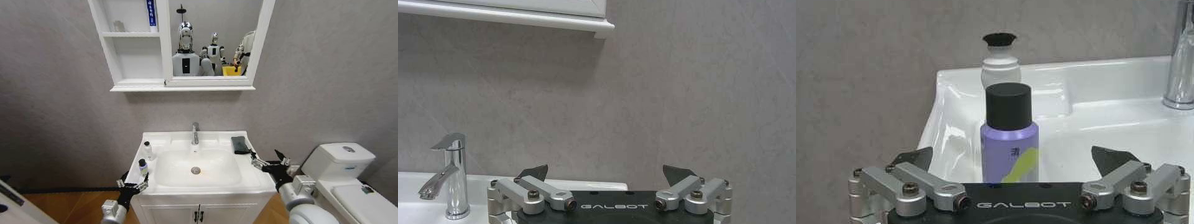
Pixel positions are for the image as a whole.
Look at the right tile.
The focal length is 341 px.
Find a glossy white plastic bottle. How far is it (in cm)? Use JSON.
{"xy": [1000, 69], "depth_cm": 35.1}
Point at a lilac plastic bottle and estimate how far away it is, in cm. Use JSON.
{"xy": [1010, 153], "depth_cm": 24.1}
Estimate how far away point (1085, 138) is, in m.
0.48
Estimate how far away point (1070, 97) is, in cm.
56.8
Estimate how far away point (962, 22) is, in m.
0.56
